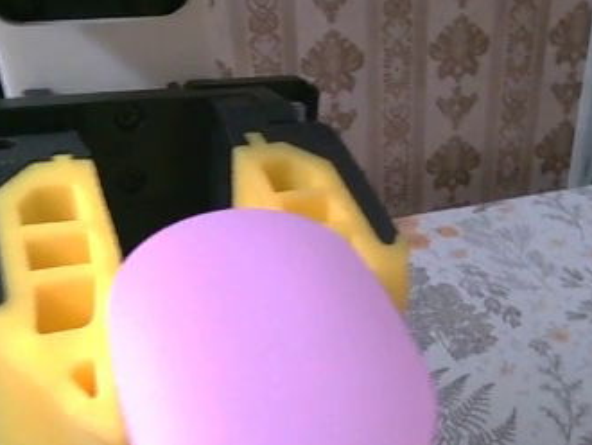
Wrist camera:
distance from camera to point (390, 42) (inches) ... 30.0
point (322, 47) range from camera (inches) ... 29.5
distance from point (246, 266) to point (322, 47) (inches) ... 26.6
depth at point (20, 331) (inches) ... 4.2
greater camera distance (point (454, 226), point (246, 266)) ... point (454, 226)
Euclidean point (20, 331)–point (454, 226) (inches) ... 26.7
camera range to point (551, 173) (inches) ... 34.7
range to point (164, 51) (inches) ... 6.6
